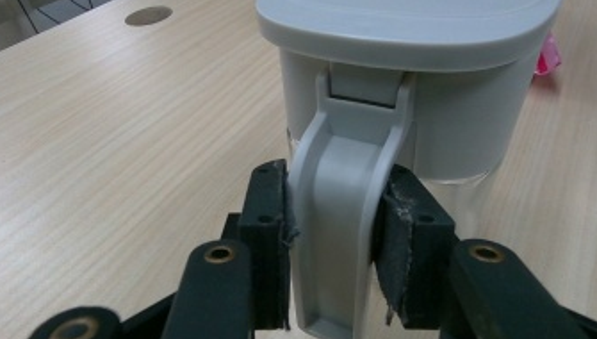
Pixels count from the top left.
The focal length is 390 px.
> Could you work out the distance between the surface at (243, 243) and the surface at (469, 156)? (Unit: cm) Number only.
6.2
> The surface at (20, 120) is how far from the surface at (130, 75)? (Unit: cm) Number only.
8.4
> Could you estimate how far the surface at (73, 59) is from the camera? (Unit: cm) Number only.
33.9
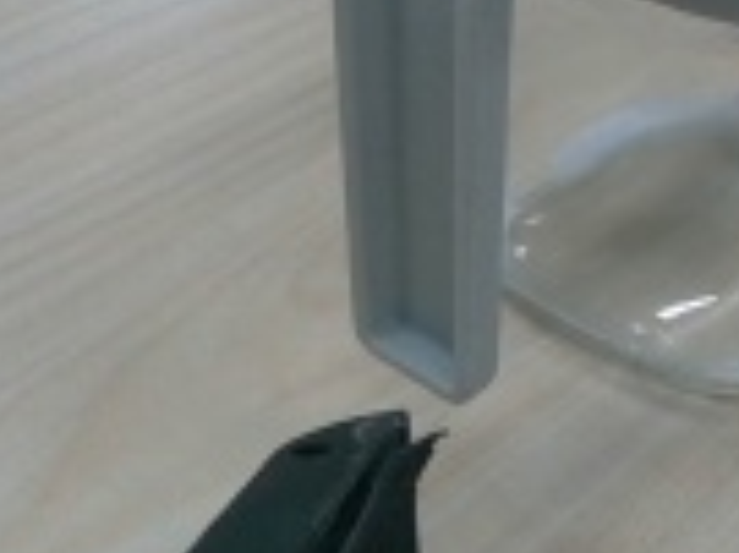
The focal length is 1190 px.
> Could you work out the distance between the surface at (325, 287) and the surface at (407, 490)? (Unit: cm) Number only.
12.2
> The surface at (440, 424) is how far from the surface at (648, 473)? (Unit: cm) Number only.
3.4
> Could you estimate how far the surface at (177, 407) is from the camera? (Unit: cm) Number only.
19.8
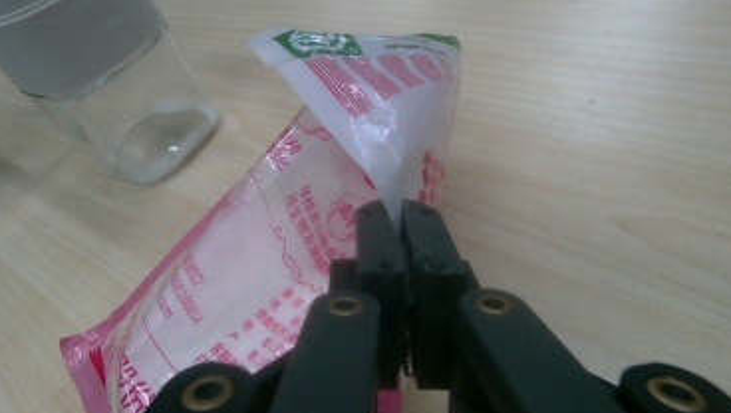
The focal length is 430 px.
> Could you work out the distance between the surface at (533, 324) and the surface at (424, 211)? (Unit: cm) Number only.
4.3
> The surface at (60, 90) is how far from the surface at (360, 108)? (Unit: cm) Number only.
17.1
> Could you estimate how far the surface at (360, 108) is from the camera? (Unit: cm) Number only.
10.4
